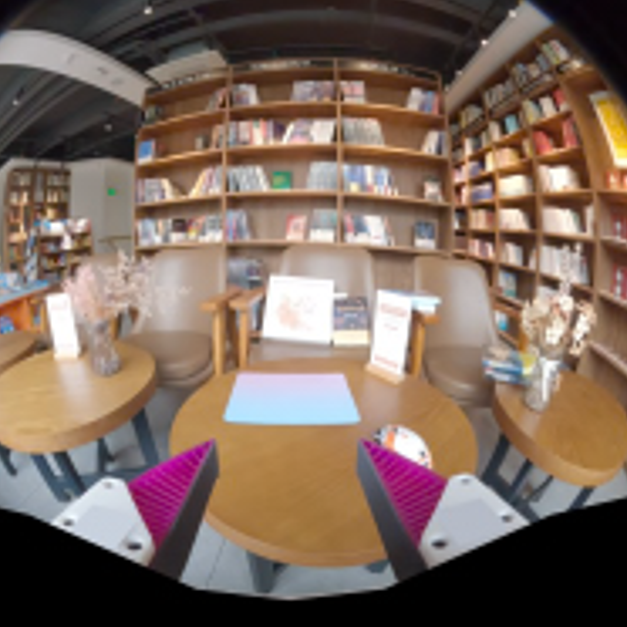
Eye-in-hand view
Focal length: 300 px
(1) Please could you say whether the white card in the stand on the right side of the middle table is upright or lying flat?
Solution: Upright
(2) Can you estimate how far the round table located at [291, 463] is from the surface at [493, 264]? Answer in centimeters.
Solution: approximately 350.0 cm
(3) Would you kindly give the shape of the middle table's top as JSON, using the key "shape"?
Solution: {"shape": "round"}
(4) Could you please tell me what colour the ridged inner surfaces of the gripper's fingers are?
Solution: Magenta
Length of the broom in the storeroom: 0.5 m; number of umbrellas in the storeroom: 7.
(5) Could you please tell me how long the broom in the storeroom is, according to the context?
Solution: The broom in the storeroom is 0.5 m long.
